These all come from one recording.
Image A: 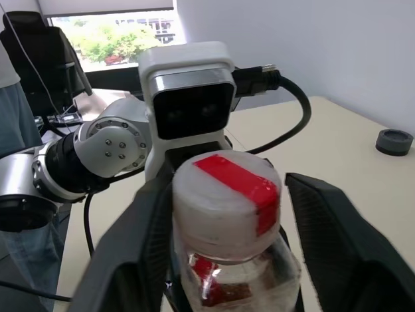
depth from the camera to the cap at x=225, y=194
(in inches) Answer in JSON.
{"result_in": 3.3}
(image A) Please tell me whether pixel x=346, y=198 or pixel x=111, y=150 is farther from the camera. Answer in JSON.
{"result": "pixel x=111, y=150"}
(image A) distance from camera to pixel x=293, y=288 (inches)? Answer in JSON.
{"result_in": 3.8}
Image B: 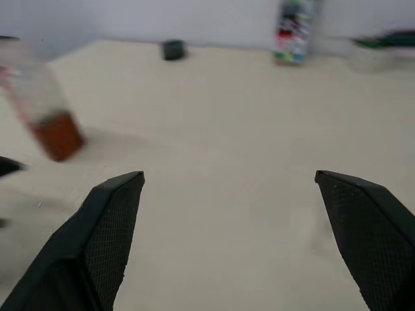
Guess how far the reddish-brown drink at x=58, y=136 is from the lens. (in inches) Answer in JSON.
{"result_in": 13.5}
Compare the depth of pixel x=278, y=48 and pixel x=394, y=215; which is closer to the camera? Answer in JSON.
{"result": "pixel x=394, y=215"}
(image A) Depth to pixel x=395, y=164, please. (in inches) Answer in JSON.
{"result_in": 19.9}
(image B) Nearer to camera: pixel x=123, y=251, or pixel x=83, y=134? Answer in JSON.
{"result": "pixel x=123, y=251"}
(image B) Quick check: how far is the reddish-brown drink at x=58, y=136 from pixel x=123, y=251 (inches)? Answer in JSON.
{"result_in": 12.7}
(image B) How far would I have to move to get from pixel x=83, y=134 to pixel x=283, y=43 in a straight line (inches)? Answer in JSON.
{"result_in": 16.6}
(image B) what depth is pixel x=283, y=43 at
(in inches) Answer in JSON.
{"result_in": 20.3}
